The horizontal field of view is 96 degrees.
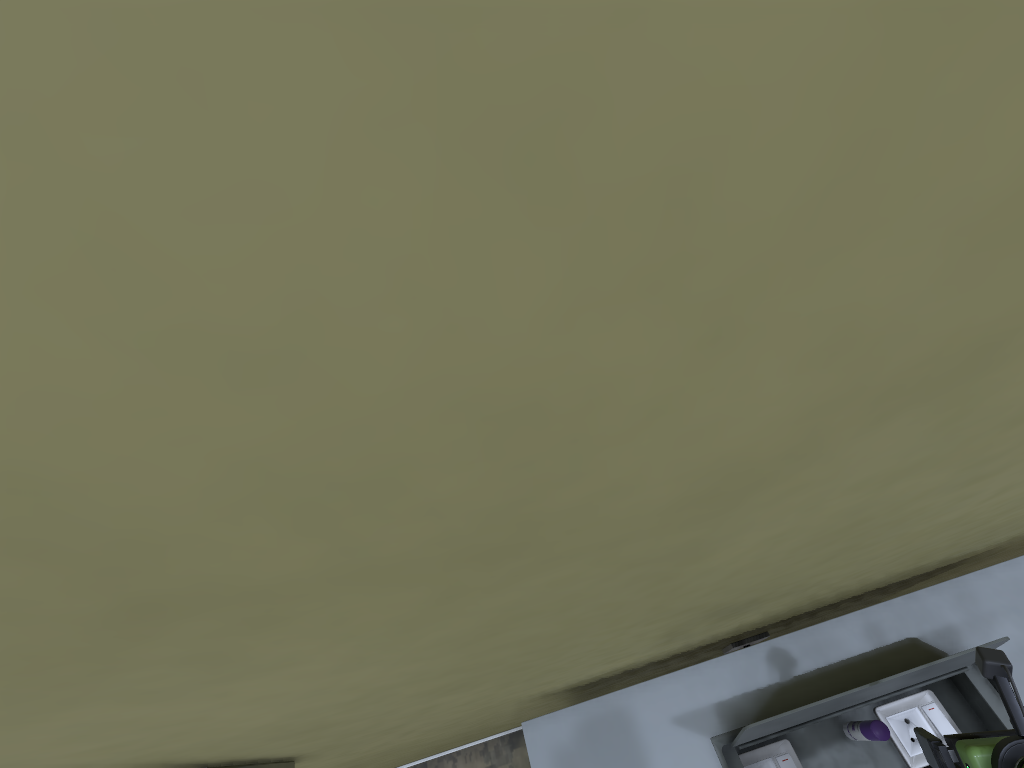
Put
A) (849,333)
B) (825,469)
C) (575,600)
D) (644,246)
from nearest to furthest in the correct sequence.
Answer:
(644,246) < (849,333) < (825,469) < (575,600)

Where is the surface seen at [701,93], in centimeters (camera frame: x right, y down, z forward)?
(3.1, -4.7, 7.4)

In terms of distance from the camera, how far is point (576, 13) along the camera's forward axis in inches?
2.42

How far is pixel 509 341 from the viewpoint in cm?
10.6

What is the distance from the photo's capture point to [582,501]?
188mm

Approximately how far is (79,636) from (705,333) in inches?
9.26

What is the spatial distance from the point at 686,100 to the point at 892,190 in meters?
0.06

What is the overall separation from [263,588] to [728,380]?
0.18 metres

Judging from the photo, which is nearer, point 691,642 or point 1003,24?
point 1003,24

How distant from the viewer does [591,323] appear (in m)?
0.11

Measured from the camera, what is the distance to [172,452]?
0.10 meters

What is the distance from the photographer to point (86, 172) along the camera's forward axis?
2.40 inches

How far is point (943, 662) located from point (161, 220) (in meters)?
0.94

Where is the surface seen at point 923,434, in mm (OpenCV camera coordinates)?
(212, 26, 236)

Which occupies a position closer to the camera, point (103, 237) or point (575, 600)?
point (103, 237)

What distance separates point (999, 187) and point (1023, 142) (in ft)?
0.04

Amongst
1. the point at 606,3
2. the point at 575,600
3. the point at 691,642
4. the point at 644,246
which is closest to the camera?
the point at 606,3

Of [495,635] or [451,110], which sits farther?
[495,635]

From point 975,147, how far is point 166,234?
0.16 m

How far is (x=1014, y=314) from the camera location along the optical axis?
0.527ft

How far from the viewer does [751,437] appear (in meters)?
0.18

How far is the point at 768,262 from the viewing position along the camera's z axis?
108mm

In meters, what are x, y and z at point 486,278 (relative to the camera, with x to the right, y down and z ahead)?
(-0.005, -0.021, 0.091)
